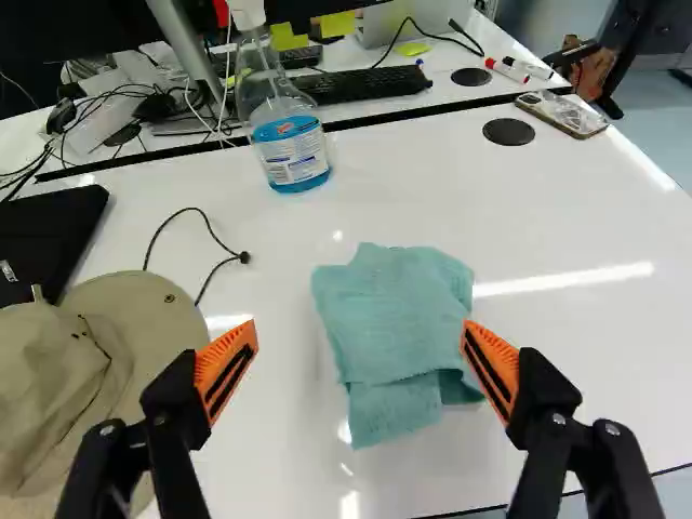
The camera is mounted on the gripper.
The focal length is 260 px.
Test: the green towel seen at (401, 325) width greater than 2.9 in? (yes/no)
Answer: Yes
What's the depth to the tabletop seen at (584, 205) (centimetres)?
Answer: Measured from the camera, the tabletop seen at (584, 205) is 37.0 cm away.
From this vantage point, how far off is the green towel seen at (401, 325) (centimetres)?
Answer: The camera is separated from the green towel seen at (401, 325) by 22.7 cm.
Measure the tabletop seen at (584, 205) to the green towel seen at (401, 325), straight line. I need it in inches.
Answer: The distance from the tabletop seen at (584, 205) to the green towel seen at (401, 325) is 13.9 in.
